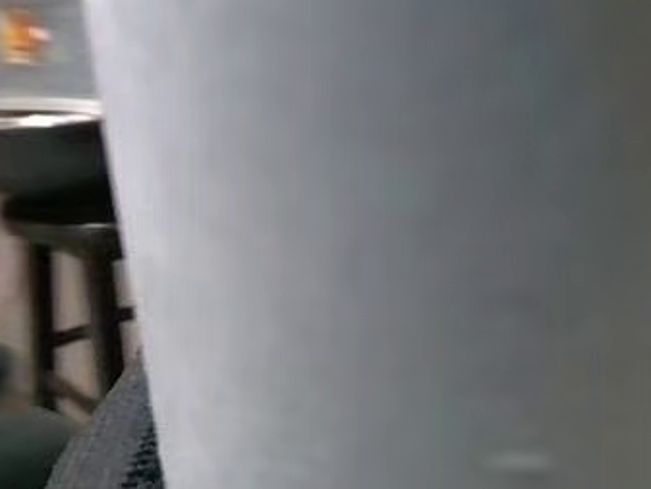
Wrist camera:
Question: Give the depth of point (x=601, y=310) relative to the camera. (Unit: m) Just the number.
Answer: 0.044

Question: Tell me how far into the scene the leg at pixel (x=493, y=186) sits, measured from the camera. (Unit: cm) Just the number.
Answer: 4.2

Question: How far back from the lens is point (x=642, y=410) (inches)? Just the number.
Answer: 1.8

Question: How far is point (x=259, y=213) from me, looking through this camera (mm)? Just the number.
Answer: 47

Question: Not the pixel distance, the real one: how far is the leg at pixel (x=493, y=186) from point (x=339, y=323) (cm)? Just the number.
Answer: 1.3

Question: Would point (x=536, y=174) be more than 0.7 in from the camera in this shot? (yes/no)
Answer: yes

